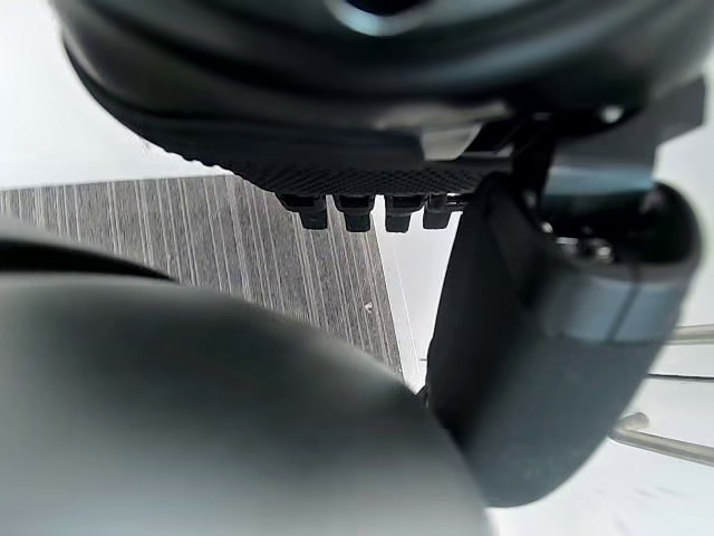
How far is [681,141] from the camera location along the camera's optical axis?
189 mm

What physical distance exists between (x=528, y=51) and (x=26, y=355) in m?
0.098

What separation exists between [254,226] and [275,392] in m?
0.635

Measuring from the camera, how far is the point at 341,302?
671 mm

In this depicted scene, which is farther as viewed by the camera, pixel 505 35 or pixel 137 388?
pixel 137 388

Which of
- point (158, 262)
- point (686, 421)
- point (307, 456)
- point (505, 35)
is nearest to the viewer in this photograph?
point (505, 35)

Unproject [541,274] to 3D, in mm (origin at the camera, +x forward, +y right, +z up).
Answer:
(41, 21, 1)

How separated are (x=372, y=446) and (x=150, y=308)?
0.060m

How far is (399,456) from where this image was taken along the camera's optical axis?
2.65 inches

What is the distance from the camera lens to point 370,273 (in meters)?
0.696

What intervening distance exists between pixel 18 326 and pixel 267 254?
0.603 m

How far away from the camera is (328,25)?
0.040 m

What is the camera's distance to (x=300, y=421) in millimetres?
68

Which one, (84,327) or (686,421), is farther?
(686,421)

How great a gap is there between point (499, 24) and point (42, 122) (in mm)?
649

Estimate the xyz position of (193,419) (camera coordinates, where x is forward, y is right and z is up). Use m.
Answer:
(0.062, -0.033, -0.025)

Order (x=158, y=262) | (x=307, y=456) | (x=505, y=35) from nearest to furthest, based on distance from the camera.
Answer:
1. (x=505, y=35)
2. (x=307, y=456)
3. (x=158, y=262)

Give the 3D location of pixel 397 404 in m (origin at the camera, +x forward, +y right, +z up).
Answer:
(0.078, 0.006, -0.028)

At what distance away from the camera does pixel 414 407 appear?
0.077 metres

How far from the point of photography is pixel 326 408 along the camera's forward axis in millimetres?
73

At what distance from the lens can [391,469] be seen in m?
0.065

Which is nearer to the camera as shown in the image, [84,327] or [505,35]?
[505,35]
